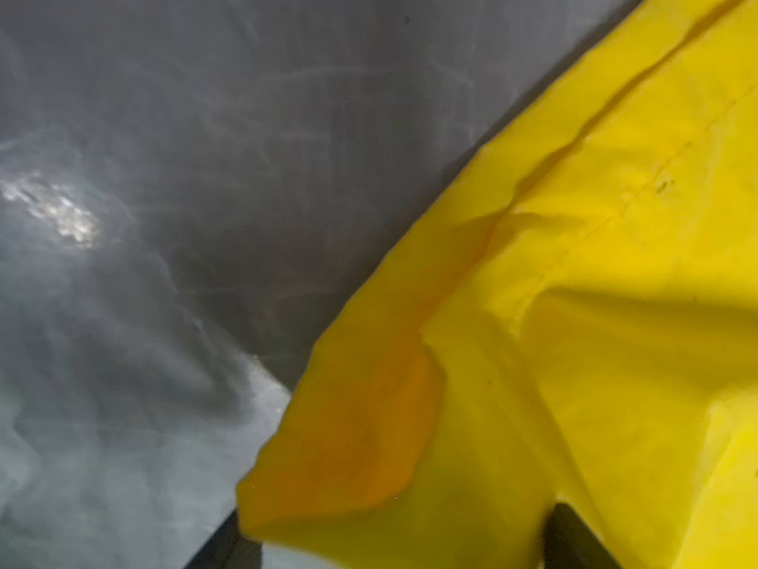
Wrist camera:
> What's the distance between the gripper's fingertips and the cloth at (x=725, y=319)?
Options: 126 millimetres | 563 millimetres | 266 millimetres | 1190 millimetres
126 millimetres
